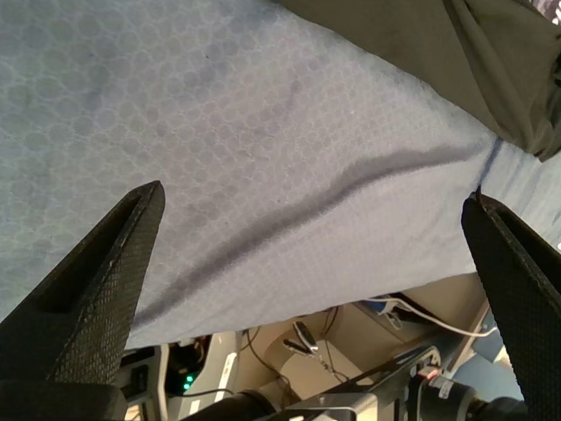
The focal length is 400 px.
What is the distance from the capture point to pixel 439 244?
1.541 ft

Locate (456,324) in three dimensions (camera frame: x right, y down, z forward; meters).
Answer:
(0.587, 0.380, 1.317)

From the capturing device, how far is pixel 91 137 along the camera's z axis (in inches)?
5.78

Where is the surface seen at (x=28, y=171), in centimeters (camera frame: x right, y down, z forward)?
(-8.8, -1.4, 13.9)

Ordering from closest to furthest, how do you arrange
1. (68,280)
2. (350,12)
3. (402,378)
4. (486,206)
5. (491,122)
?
(68,280)
(486,206)
(350,12)
(491,122)
(402,378)

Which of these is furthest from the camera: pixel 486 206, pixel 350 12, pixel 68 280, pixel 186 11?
pixel 350 12

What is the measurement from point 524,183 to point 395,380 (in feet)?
1.158

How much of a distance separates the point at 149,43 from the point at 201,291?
14.1 cm

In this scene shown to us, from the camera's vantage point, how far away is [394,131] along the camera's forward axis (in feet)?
0.941

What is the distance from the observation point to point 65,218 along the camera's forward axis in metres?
0.158

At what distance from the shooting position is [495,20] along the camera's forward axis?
0.925 ft

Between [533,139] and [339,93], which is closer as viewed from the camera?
[339,93]

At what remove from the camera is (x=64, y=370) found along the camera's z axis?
0.224 ft

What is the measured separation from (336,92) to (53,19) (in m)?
0.144

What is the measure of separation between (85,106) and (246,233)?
116 millimetres

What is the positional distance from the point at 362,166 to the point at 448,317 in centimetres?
123.5

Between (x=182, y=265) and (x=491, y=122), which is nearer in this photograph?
(x=182, y=265)

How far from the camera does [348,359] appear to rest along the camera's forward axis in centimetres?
150.9

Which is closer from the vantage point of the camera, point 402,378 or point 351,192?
point 351,192

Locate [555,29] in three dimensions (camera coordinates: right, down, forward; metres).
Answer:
(0.237, -0.156, 0.342)

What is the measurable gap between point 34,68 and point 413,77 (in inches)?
8.85

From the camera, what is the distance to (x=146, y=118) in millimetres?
157

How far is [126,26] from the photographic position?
136 mm
